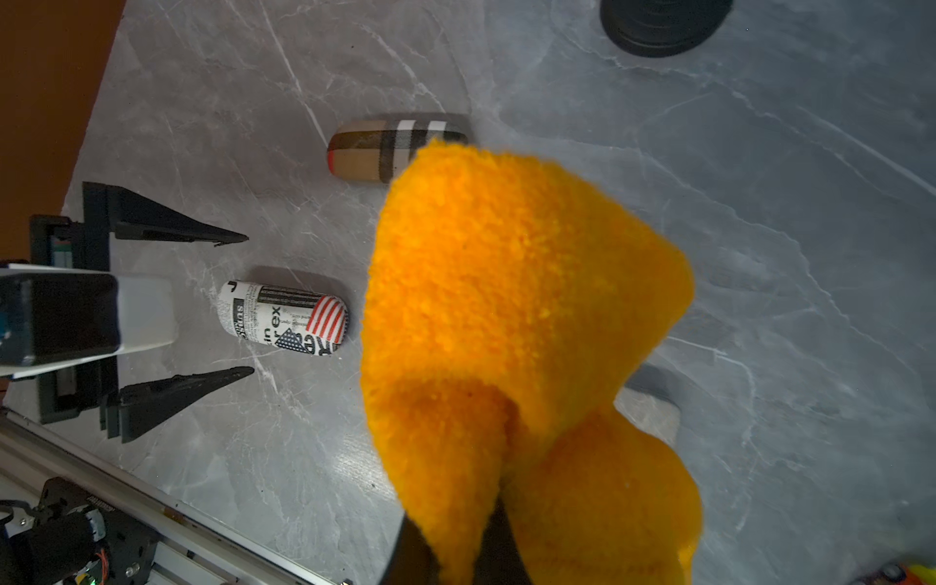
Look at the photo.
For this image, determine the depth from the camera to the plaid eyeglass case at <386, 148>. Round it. 13 inches
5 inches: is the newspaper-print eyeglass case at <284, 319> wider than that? nope
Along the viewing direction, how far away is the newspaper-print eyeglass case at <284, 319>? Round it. 14 inches
